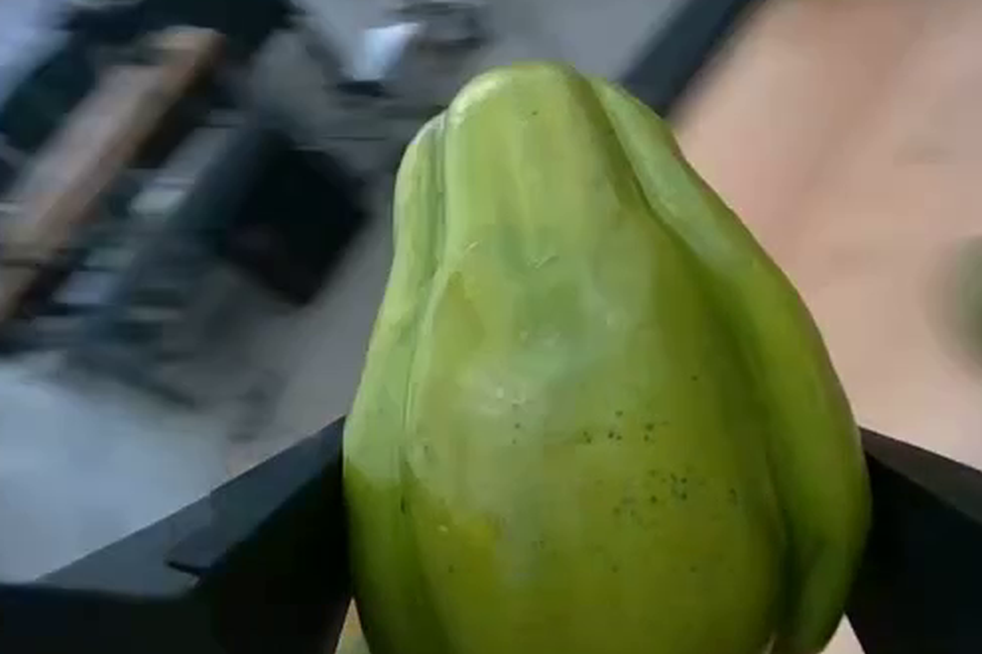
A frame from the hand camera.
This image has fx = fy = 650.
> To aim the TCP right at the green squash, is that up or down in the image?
up
